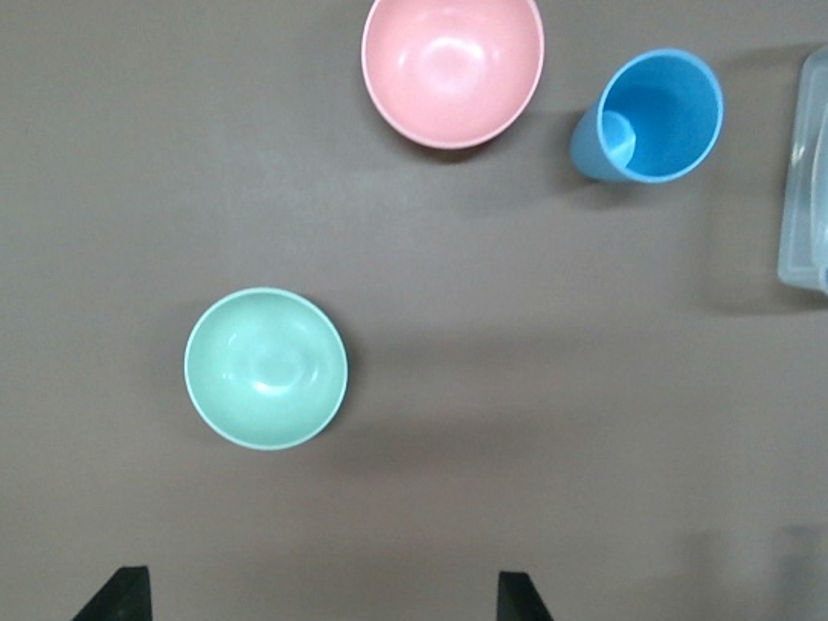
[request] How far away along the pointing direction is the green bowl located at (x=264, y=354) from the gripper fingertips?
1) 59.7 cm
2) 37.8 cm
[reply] 2
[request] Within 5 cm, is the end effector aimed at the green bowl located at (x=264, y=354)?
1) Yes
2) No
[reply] 2
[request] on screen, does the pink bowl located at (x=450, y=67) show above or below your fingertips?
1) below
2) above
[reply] 2
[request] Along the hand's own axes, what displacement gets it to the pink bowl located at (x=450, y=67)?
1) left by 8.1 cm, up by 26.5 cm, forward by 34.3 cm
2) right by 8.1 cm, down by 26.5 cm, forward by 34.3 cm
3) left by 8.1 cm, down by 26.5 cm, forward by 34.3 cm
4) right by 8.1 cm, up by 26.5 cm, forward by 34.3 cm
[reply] 4
